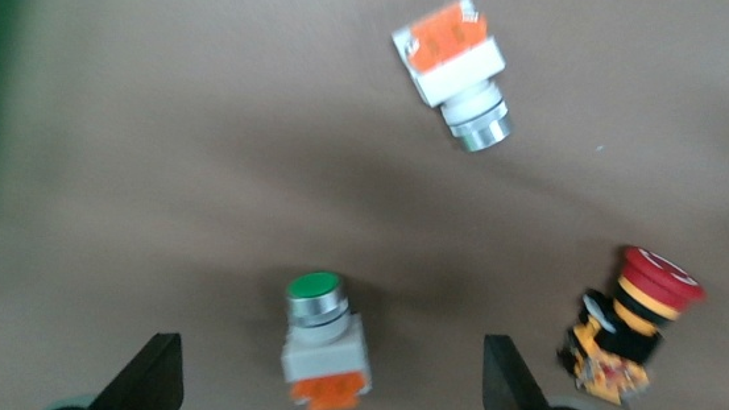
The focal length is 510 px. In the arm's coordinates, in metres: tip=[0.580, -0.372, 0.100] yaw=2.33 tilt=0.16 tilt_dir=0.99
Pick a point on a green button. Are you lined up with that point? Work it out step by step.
Green button: pixel (317, 284)
Going straight down, the gripper lands at: (339, 229)
Gap right in the image ~ -0.011 m
Gap up in the image ~ -0.024 m
Image right, in the arm's axes = (cos(yaw), sin(yaw)) = (cos(2.33), sin(2.33)) = (-0.688, 0.725)
Image up, in the arm's axes = (-sin(yaw), cos(yaw)) = (-0.725, -0.688)
Move = gap right * image right + gap up * image up = -0.011 * (-0.688, 0.725) + (-0.024) * (-0.725, -0.688) = (0.025, 0.009) m
Goal = tip + move = (0.580, -0.372) + (0.025, 0.009) = (0.605, -0.363) m
Distance to move = sqrt(0.025**2 + 0.009**2) = 0.027 m
Lined up (within 0.02 m)? 0.027 >= 0.02, so no
